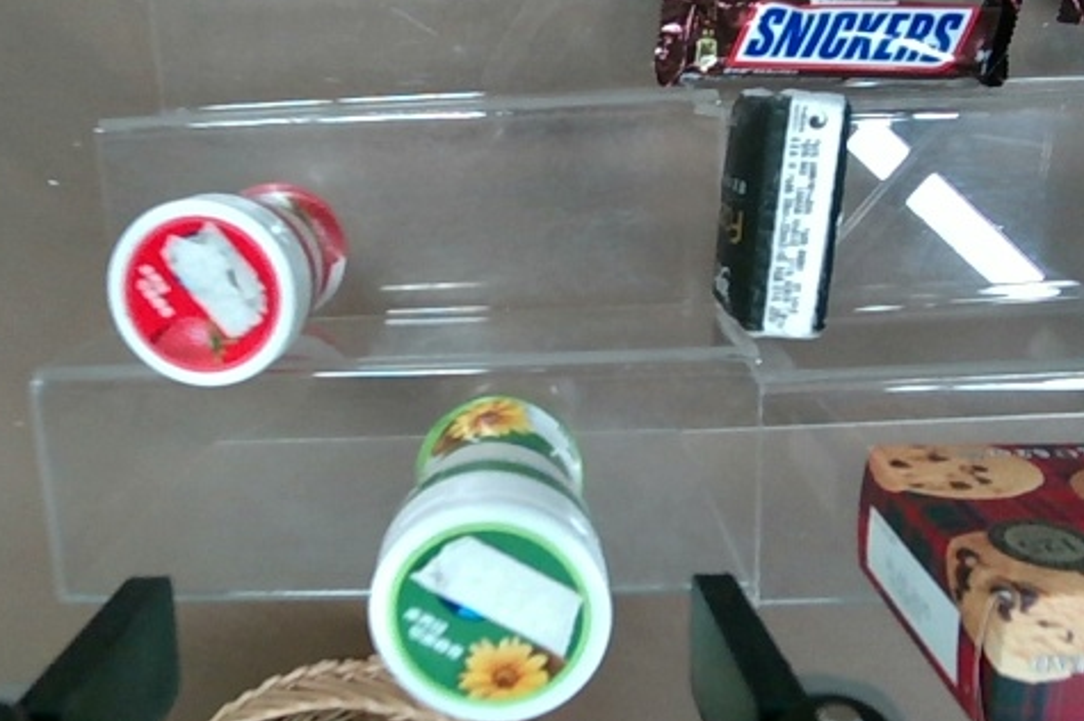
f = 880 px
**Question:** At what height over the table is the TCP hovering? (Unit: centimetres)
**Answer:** 26.8 cm

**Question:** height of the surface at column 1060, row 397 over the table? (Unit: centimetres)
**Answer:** 14.5 cm

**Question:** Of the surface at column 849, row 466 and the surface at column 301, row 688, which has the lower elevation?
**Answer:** The surface at column 301, row 688

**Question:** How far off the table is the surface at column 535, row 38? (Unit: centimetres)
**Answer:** 0.0 cm

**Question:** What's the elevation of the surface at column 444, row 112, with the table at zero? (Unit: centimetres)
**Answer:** 0.0 cm

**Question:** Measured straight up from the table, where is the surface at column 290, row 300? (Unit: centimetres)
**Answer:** 16.9 cm

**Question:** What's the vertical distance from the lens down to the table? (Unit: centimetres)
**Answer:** 41.1 cm

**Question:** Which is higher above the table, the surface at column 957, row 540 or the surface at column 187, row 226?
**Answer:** The surface at column 957, row 540

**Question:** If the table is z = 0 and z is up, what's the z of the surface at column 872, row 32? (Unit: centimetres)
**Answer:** 4.8 cm

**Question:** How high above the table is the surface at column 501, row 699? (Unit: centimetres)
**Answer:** 23.2 cm

